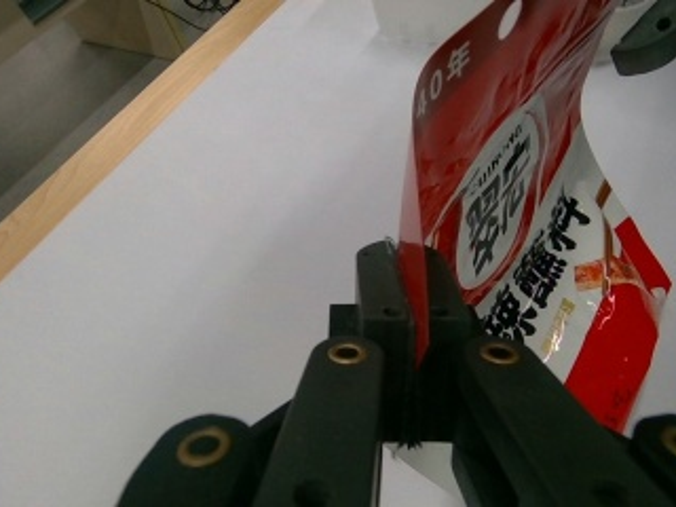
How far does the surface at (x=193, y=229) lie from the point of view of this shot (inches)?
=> 13.3 in or so.
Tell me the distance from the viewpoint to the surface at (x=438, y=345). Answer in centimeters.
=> I'd say 8.1 cm.
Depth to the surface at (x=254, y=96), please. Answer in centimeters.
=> It's 41.3 cm away.
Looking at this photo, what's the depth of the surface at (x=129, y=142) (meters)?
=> Somewhere near 0.442 m.
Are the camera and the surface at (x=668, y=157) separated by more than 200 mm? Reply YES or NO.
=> YES
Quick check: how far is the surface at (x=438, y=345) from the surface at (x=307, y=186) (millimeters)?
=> Just about 269 mm.
